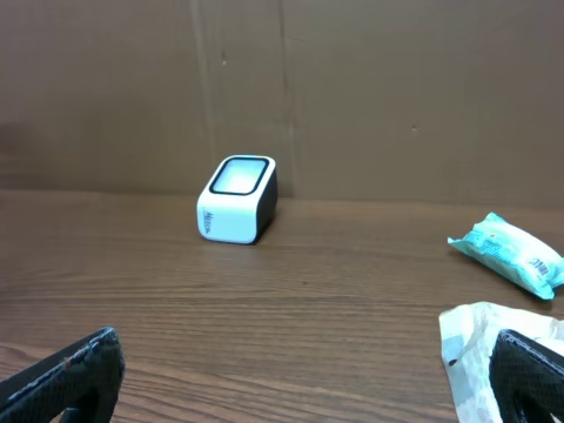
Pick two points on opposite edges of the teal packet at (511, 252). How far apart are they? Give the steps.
True size ≈ 5.2 cm
Edge pixels: (500, 273), (524, 232)
Apparent size = √((524 − 500)² + (273 − 232)²) = 48 px
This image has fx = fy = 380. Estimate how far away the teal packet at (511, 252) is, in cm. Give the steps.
Distance from the camera = focal length × true size / apparent size = 380 × 5.2 / 48 = 41.2 cm
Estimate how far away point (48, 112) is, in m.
0.717
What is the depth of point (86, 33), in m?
0.638
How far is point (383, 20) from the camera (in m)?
0.528
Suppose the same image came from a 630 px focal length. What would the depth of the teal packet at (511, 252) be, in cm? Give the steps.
Distance from the camera = focal length × true size / apparent size = 630 × 5.2 / 48 = 68.2 cm
